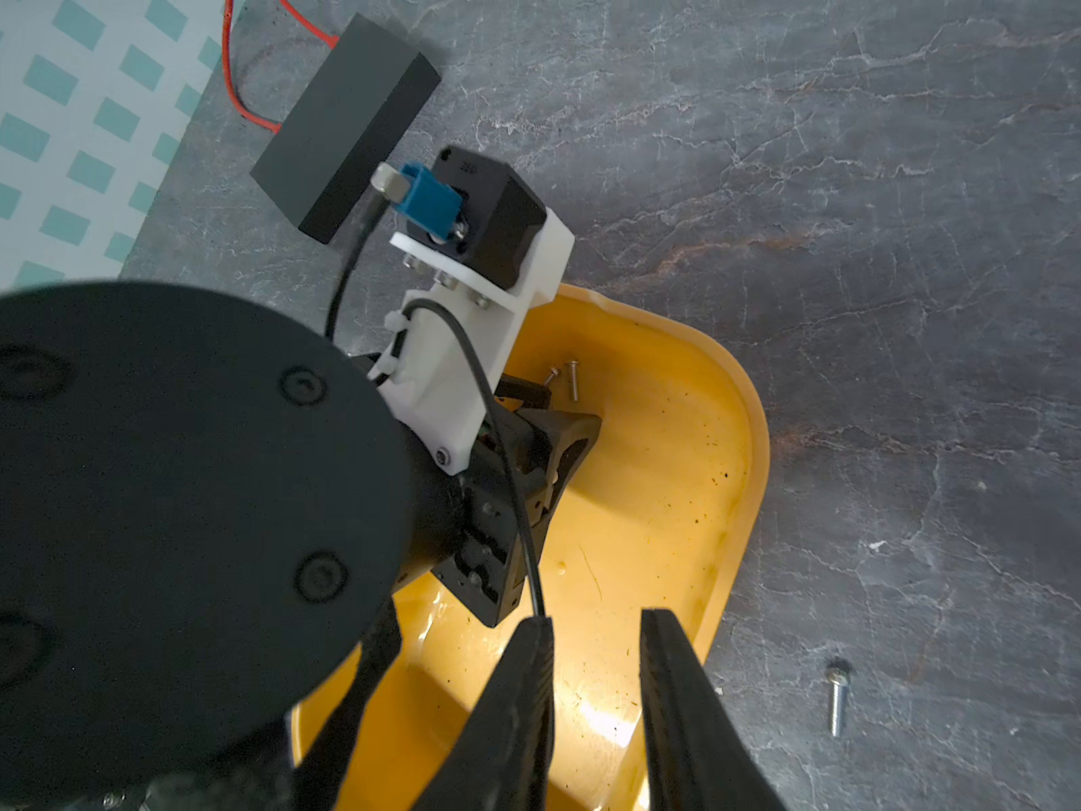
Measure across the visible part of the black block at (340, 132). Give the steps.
Real span ≈ 15.7 cm
Opposite edges: (285, 214), (402, 41)
Apparent span = √((402 − 285)² + (214 − 41)²) = 209 px
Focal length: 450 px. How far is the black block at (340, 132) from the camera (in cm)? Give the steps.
Depth = focal length × real span ÷ apparent span = 450 × 15.7 ÷ 209 = 33.8 cm
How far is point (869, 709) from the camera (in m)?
0.189
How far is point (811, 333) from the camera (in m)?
0.228
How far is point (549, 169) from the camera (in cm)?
30.9
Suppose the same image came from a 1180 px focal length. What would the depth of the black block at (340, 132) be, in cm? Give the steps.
Depth = focal length × real span ÷ apparent span = 1180 × 15.7 ÷ 209 = 88.6 cm
